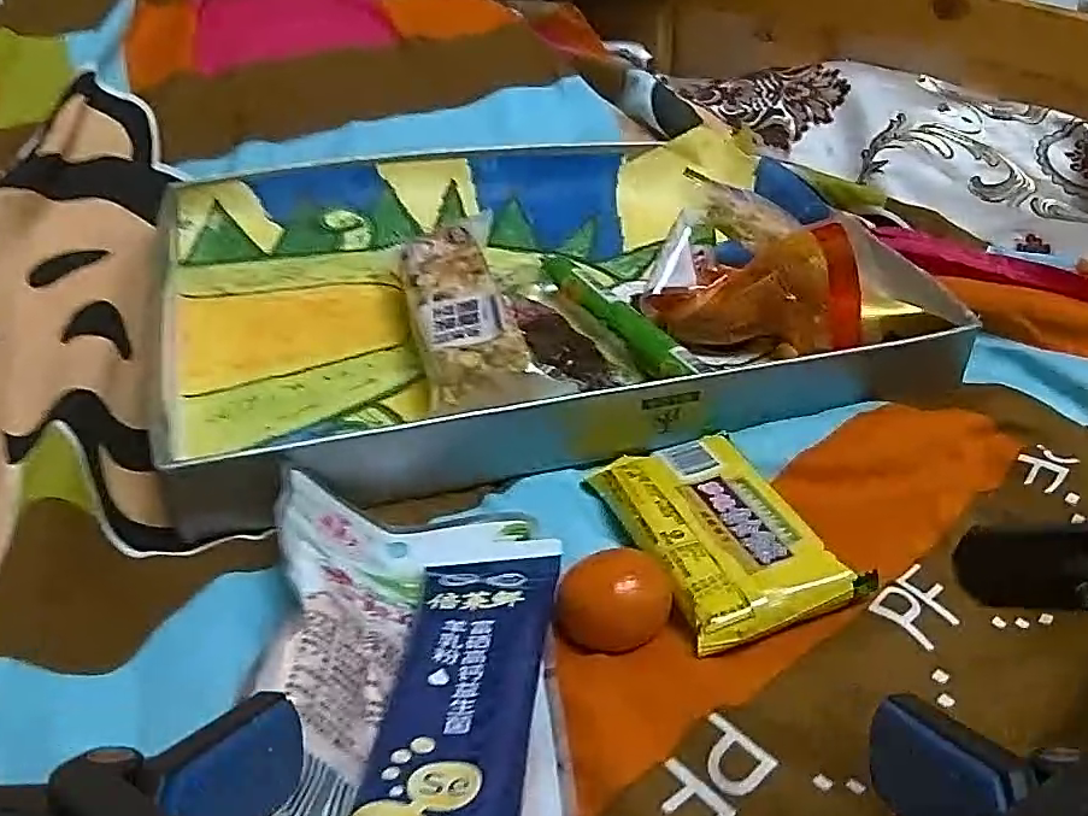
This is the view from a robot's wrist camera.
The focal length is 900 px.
Which side of the yellow wrapped bar, left or right in the camera view, faces away from the navy-and-white sachet at pixel (450, 734)?
Answer:
right
Suppose the navy-and-white sachet at pixel (450, 734) stays put and the yellow wrapped bar gets nudged toward it. Seen from the camera, does the yellow wrapped bar slide left or right?
Answer:
left
Pushing it toward the image centre, which direction does the white snack pouch go: left or right?
Answer:
right
To set a cup down as far from the white snack pouch as possible, which side of the image should it go on, left or right?
Answer:
right
